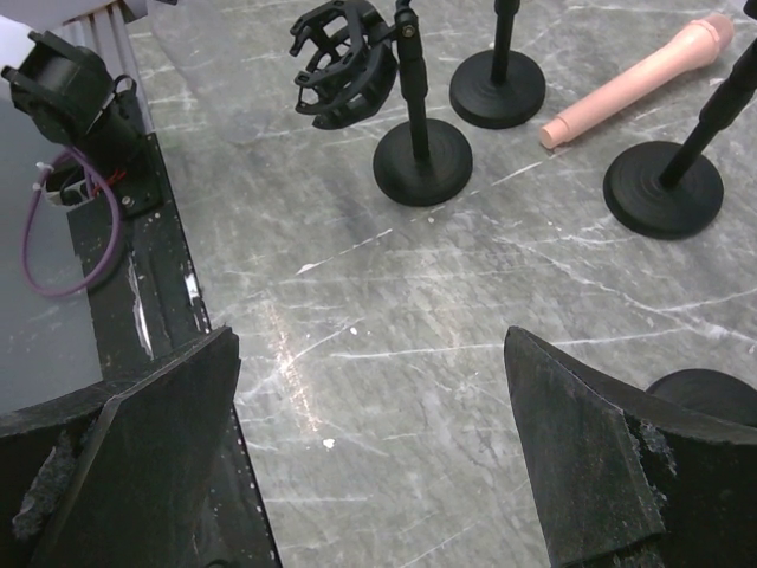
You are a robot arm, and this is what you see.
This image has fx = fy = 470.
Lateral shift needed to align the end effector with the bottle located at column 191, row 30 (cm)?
left by 18.5 cm
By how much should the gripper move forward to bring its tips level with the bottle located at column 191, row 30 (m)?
0.383 m
